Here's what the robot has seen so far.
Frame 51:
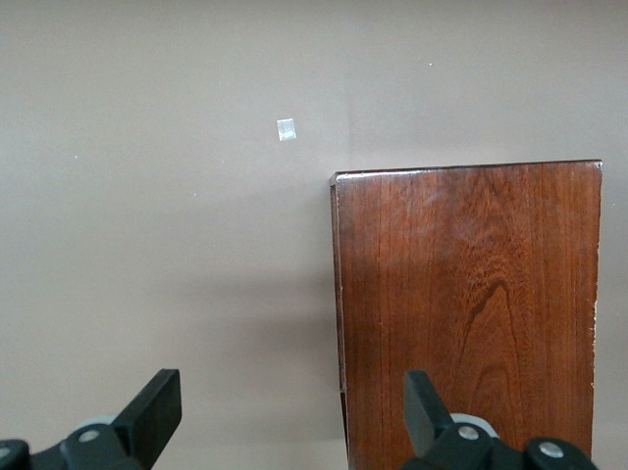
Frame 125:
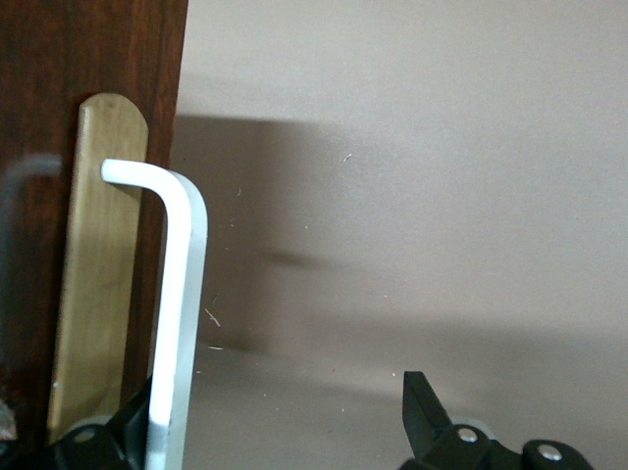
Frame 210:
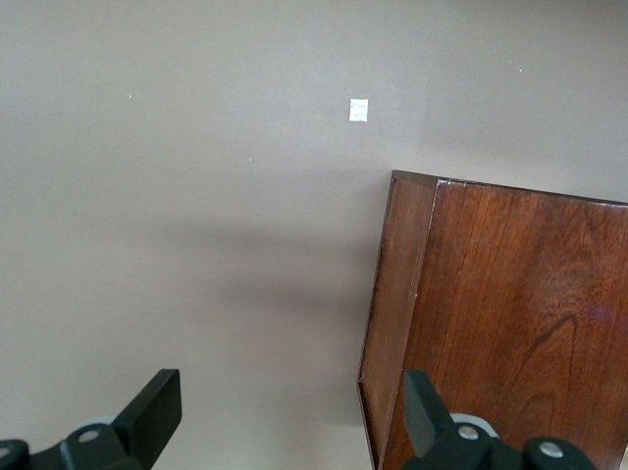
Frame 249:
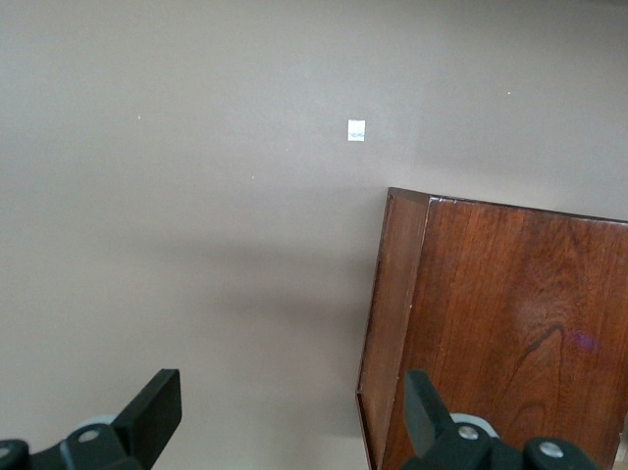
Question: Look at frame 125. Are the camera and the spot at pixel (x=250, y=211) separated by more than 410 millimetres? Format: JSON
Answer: {"result": false}

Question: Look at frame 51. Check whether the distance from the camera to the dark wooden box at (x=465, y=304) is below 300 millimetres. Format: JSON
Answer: {"result": false}

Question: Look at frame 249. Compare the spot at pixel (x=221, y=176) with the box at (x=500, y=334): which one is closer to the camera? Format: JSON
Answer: {"result": "box at (x=500, y=334)"}

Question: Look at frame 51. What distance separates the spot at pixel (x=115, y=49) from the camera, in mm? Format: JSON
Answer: {"result_mm": 543}

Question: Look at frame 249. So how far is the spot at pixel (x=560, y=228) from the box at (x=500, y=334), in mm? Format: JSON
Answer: {"result_mm": 121}

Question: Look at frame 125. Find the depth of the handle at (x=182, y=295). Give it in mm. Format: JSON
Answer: {"result_mm": 105}

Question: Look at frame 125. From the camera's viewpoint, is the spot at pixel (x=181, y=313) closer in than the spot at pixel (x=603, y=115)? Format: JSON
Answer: {"result": true}

